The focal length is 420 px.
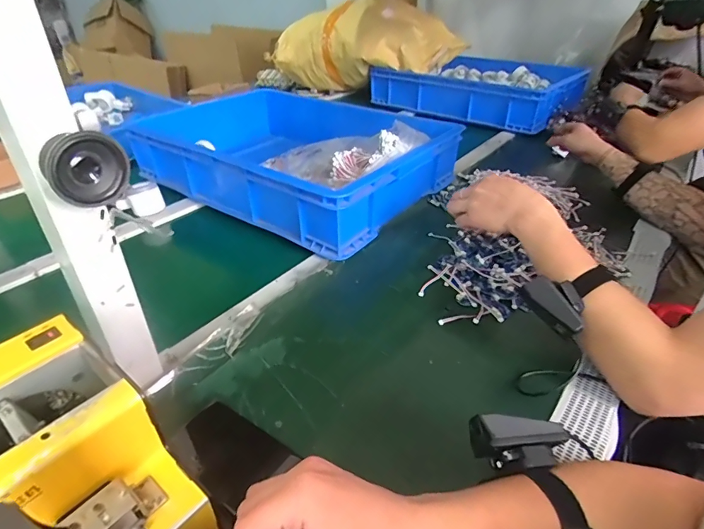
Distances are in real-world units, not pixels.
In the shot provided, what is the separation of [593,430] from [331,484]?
0.328 m

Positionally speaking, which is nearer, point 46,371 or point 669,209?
point 46,371

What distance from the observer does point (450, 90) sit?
1.244 m

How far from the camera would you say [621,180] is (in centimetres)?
82.9

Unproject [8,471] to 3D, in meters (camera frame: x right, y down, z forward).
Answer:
(-0.197, 0.118, 0.238)

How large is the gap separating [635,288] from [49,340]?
72.5 cm

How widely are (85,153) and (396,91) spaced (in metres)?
1.221

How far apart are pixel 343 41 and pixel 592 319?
1267 mm

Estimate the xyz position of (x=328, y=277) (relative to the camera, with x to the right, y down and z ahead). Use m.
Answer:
(-0.035, 0.019, 0.619)

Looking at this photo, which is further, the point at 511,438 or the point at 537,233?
the point at 537,233

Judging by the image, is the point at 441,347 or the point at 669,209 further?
the point at 669,209

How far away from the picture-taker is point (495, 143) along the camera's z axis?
1.102 meters

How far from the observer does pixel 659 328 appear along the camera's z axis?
0.421 metres

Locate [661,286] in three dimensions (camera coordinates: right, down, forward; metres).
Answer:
(0.773, 0.054, 1.039)

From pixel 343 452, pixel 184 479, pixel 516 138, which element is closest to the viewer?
pixel 184 479

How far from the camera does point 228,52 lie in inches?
88.30

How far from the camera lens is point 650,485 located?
301mm

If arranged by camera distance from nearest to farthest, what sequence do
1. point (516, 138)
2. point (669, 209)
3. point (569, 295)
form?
point (569, 295)
point (669, 209)
point (516, 138)

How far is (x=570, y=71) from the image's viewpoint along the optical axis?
133.3 cm

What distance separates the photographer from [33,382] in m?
0.309

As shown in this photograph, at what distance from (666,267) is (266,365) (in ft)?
3.278

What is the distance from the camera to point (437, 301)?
1.939 ft

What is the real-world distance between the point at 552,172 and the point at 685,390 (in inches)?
34.02
